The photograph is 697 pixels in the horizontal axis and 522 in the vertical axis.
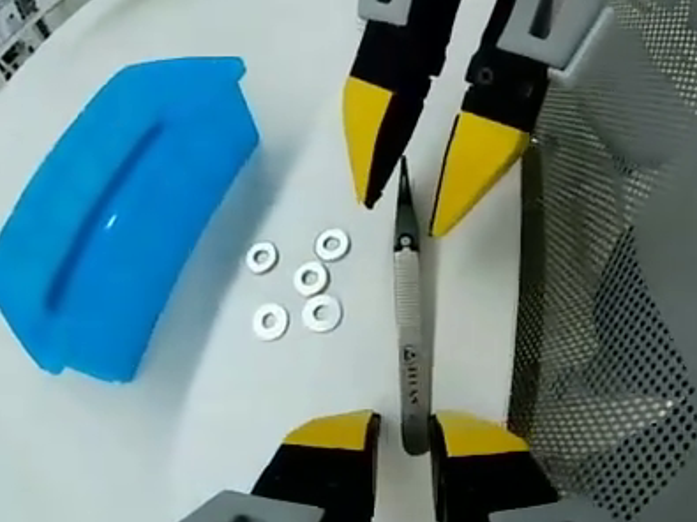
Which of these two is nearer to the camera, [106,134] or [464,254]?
[464,254]

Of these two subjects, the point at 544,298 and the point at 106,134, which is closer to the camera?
the point at 544,298

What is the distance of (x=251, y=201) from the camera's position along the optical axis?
0.185m

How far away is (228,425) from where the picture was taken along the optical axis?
13.6cm

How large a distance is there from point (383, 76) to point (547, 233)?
123 millimetres

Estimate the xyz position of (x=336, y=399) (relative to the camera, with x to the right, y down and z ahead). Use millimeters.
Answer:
(-6, 52, 134)

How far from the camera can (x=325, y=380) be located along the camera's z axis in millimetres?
138

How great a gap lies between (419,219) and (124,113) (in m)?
0.208

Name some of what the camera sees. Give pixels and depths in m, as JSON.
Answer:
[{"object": "metal tweezers", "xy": [406, 305], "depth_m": 0.142}, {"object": "blue plastic container", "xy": [115, 224], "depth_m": 0.127}]

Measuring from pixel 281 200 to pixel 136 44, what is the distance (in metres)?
0.362

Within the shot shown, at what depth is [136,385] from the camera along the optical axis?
5.97 inches

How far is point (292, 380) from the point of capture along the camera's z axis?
14.1cm

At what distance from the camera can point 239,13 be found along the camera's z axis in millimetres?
314

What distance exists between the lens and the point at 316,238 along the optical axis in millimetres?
168

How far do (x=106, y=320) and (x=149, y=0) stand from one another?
1.978ft

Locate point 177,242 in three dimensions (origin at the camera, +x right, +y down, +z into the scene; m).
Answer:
(-0.082, -0.007, 0.165)

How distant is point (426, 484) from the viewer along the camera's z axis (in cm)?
11.3

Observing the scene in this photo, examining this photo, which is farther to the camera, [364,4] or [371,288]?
[371,288]
